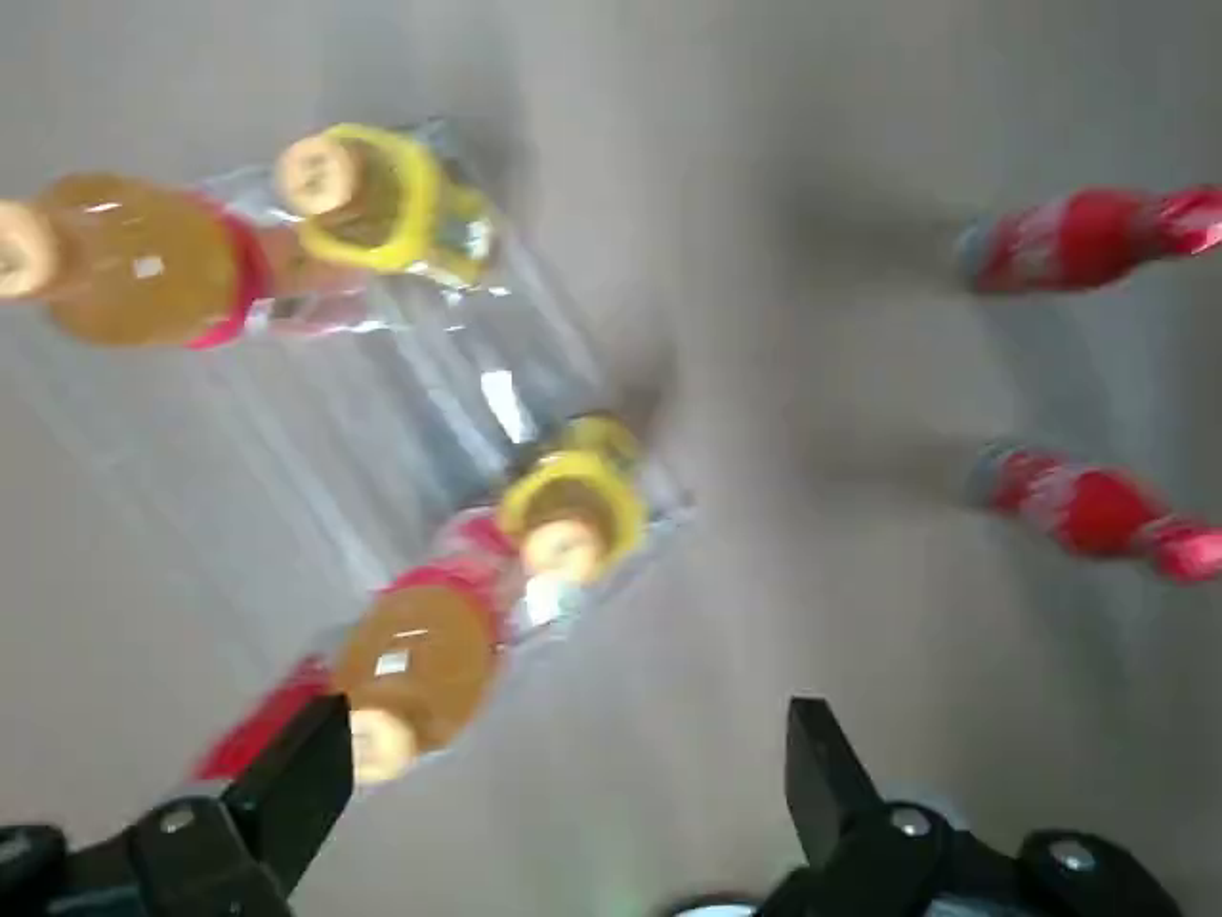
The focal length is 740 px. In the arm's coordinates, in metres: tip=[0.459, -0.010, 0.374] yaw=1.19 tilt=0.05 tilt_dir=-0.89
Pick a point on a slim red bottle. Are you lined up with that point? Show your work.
Slim red bottle: pixel (1089, 507)
Going straight down, the gripper lands at: (613, 506)
Offset right in the picture ≈ 0.257 m
Offset up in the picture ≈ -0.012 m
Picture right, in the arm's axes = (cos(yaw), sin(yaw)) = (cos(1.19), sin(1.19)) = (0.372, 0.928)
Picture up, in the arm's axes = (-sin(yaw), cos(yaw)) = (-0.928, 0.372)
Move = offset right × picture right + offset up × picture up = 0.257 × (0.372, 0.928) + (-0.012) × (-0.928, 0.372) = (0.107, 0.234) m
Goal = tip + move = (0.459, -0.010) + (0.107, 0.234) = (0.566, 0.224) m
Length of the move = √(0.107² + 0.234²) = 0.257 m
Lined up (within 0.02 m)? 0.257 ≥ 0.02, so no
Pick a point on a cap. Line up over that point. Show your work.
Cap: pixel (20, 268)
Going straight down, the gripper lands at: (613, 506)
Offset right in the picture ≈ -0.177 m
Offset up in the picture ≈ 0.099 m
Picture right, in the arm's axes = (cos(yaw), sin(yaw)) = (cos(1.19), sin(1.19)) = (0.372, 0.928)
Picture up, in the arm's axes = (-sin(yaw), cos(yaw)) = (-0.928, 0.372)
Move = offset right × picture right + offset up × picture up = -0.177 × (0.372, 0.928) + 0.099 × (-0.928, 0.372) = (-0.158, -0.127) m
Goal = tip + move = (0.459, -0.010) + (-0.158, -0.127) = (0.301, -0.137) m
Length of the move = √((-0.158)² + (-0.127)²) = 0.203 m
Lined up already (within 0.02 m)? 0.203 ≥ 0.02, so no
